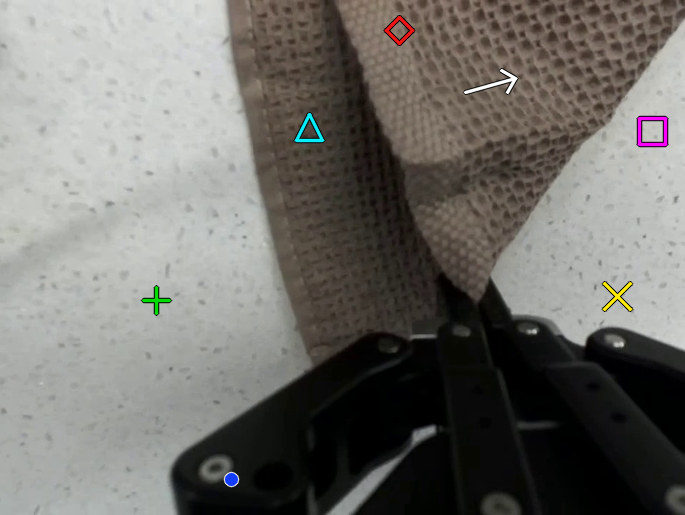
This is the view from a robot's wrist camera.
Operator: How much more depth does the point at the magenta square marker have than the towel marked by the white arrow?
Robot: 1.1 inches.
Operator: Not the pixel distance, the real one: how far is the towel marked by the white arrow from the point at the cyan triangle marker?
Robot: 2.6 inches.
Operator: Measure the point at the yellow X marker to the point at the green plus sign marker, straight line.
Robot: 7.1 inches.
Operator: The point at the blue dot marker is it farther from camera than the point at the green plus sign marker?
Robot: No.
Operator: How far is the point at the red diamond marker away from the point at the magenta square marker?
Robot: 4.0 inches.
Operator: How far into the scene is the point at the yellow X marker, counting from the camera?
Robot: 8.2 inches.
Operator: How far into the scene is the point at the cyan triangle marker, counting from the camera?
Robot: 6.7 inches.
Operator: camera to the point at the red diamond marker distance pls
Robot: 6.0 inches.
